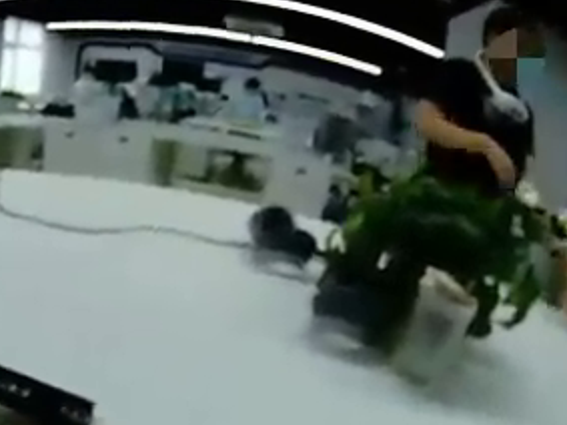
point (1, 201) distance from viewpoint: 82 centimeters
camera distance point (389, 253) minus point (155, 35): -438 centimeters
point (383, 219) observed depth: 59 centimeters
